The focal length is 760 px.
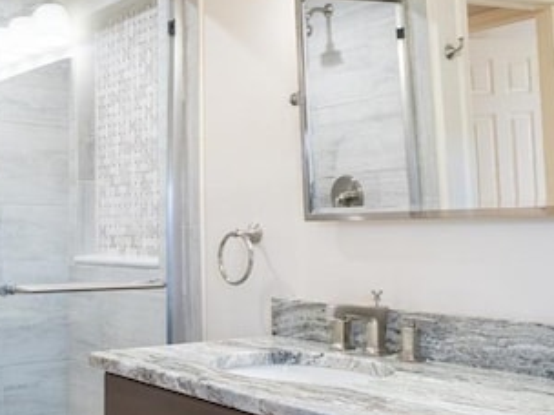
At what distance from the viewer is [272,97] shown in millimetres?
2055

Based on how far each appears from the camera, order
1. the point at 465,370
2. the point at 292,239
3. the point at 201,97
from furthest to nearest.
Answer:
the point at 201,97 → the point at 292,239 → the point at 465,370

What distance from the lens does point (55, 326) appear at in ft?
7.27

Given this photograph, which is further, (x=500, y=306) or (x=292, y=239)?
(x=292, y=239)

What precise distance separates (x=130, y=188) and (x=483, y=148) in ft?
3.93

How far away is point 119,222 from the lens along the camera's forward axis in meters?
2.31

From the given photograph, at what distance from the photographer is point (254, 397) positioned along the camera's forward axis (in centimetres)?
118

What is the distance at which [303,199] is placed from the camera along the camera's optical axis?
192 cm

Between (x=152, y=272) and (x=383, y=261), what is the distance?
0.88 metres

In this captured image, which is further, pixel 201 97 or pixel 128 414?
pixel 201 97

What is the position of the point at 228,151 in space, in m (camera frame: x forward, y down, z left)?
(2.22, -0.16, 0.14)

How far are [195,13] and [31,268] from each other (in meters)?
0.92

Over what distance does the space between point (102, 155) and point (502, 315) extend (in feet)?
4.37

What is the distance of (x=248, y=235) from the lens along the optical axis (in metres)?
2.10

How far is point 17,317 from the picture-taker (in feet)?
7.03

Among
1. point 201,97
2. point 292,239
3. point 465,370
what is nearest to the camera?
point 465,370

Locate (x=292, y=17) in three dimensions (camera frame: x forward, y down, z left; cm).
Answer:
(200, -49, -4)

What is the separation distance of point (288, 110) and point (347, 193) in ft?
1.07

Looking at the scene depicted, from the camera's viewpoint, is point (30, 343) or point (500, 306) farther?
point (30, 343)

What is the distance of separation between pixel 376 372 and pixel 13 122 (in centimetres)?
127

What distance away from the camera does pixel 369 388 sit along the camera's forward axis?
1277mm

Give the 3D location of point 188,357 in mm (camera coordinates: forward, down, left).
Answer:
(1588, 320, 188)

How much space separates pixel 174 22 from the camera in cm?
239
